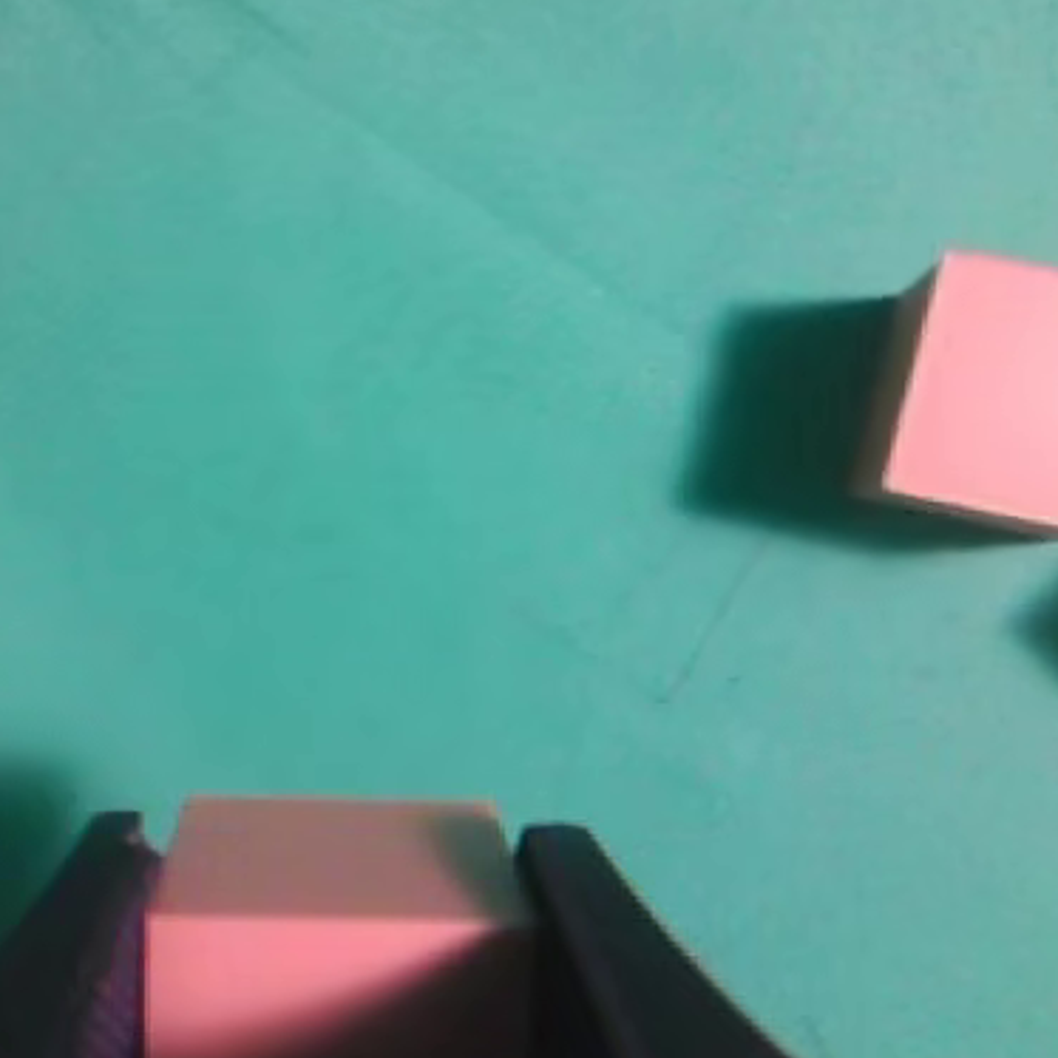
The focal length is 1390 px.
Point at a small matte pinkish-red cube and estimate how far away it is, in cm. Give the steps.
Position in the image: (341, 945)
Opposite edges: (146, 1021), (526, 1021)
Span in the image = 526 - 146 = 380 px
Actual span ≈ 2.8 cm
Distance = focal length * actual span / span in the image = 1390 * 2.8 / 380 = 10.2 cm
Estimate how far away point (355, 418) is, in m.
0.219
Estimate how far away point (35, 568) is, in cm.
22.8
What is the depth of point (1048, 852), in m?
0.198
